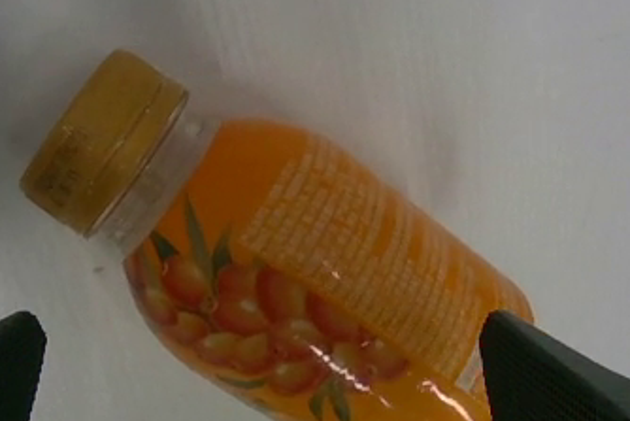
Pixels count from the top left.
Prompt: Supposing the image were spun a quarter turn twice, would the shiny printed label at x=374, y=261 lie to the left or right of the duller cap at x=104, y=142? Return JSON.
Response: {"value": "left"}

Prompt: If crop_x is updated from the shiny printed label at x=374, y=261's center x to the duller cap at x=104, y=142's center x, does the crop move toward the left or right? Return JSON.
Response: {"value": "left"}

